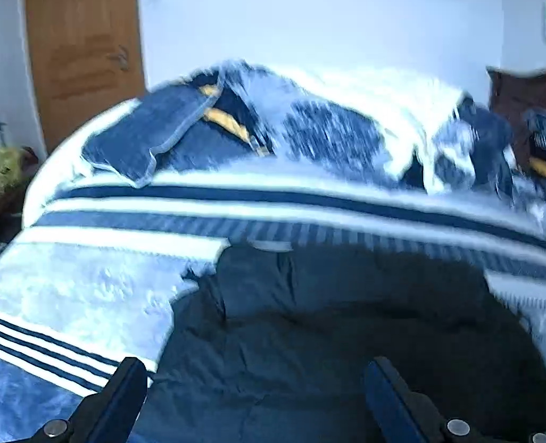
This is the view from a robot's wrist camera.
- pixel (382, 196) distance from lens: 88.9 centimeters
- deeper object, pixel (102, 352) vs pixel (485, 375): Pixel (102, 352)
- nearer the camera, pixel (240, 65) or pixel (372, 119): Pixel (372, 119)
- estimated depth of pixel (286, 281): 42.7 centimeters
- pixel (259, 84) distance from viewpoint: 110.3 centimeters
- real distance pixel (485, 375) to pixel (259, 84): 108.5 centimeters
